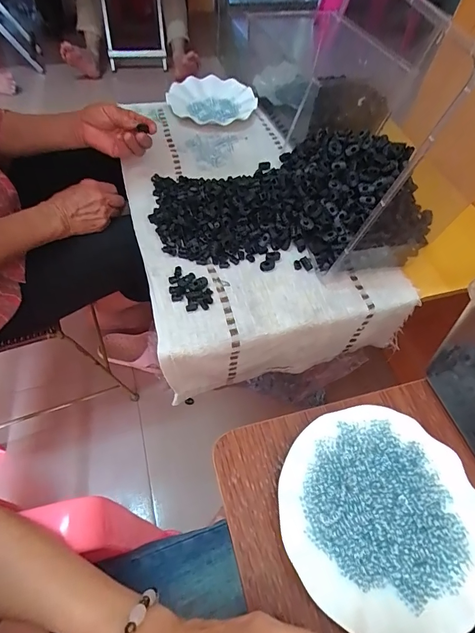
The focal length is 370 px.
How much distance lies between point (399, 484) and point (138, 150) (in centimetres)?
58.5

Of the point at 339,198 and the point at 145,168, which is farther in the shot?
the point at 145,168

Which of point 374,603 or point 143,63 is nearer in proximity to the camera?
point 374,603

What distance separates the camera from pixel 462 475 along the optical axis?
0.347 m

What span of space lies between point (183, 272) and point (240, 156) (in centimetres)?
27.6

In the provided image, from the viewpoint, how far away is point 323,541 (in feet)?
1.041

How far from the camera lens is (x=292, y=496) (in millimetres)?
333

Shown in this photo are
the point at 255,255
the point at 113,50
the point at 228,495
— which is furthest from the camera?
the point at 113,50

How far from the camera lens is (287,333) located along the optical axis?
0.491 m

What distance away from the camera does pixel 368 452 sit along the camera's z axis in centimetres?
35.5

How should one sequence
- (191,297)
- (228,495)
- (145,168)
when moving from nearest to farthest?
1. (228,495)
2. (191,297)
3. (145,168)

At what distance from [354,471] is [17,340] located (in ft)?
1.825

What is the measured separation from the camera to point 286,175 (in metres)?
0.578

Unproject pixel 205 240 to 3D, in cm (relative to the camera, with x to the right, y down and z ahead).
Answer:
(-4.7, -11.3, 53.8)

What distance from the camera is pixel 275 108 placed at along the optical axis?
29.02 inches

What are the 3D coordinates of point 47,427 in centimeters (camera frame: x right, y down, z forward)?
(-44.4, 26.1, 85.6)

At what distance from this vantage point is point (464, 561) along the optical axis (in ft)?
1.013

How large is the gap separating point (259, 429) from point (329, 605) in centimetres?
15.5

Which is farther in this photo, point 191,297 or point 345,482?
point 191,297

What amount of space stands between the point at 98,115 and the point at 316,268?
1.347 ft

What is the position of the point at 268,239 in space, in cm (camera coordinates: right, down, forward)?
(4.6, -11.7, 55.1)

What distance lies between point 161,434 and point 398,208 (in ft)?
2.366

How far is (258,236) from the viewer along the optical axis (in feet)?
1.808
